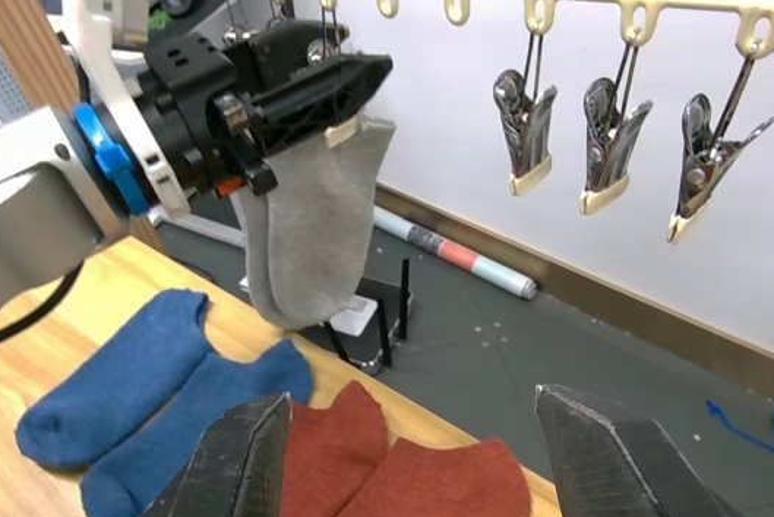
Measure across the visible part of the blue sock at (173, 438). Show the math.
True size ≈ 17.7 cm
Edge pixels: (83, 504), (296, 350)
Size in the image = sqrt((296 - 83)^2 + (504 - 350)^2) = 263 px
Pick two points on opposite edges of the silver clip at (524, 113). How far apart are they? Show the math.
True size ≈ 2.3 cm
Edge pixels: (500, 118), (551, 109)
Size in the image = sqrt((551 - 500)^2 + (118 - 109)^2) = 52 px
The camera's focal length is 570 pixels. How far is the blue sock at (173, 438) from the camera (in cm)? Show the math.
Distance from the camera = focal length * true size / size in the image = 570 * 17.7 / 263 = 38.4 cm
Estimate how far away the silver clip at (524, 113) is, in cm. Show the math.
Distance from the camera = focal length * true size / size in the image = 570 * 2.3 / 52 = 25.2 cm
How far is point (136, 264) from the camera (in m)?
0.532
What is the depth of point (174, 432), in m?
0.403
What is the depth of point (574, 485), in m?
0.088
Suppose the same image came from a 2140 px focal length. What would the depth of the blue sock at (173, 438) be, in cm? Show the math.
Distance from the camera = focal length * true size / size in the image = 2140 * 17.7 / 263 = 144.0 cm
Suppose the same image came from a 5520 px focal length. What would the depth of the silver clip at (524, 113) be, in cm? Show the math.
Distance from the camera = focal length * true size / size in the image = 5520 * 2.3 / 52 = 244.2 cm
